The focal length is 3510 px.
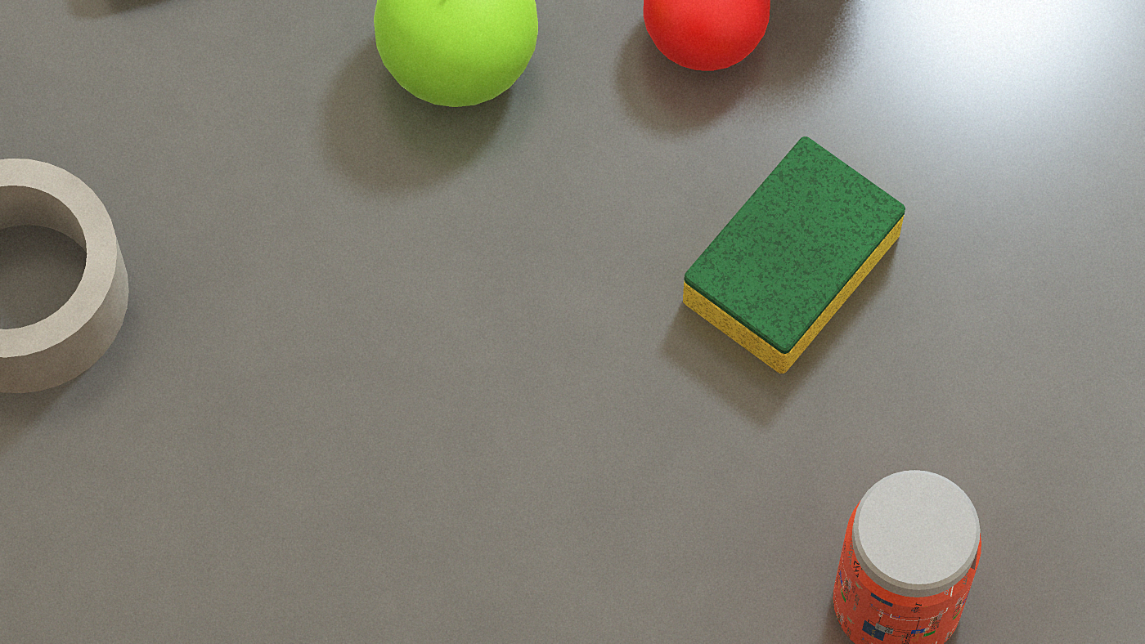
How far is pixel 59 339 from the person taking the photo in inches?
66.39

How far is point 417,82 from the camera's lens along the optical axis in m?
1.741

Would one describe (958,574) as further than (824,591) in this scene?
No

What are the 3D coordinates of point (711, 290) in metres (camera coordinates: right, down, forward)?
(0.068, -0.015, 1.711)

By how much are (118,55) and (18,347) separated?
19.0cm

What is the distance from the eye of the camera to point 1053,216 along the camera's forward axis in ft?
5.780

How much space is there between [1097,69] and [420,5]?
0.350 metres

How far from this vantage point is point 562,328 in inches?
68.50

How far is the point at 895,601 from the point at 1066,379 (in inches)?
7.70

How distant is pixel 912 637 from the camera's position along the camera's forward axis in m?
1.635

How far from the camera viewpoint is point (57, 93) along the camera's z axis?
1.789 meters

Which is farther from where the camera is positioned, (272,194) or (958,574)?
(272,194)

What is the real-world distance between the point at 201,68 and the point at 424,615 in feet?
1.035

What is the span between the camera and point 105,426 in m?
1.721

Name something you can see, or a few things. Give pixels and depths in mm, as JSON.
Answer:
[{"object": "sponge", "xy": [792, 254], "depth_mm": 1718}]

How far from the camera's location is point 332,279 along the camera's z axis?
1.750m

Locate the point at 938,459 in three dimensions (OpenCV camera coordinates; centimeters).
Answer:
(17.9, 6.7, 171.3)
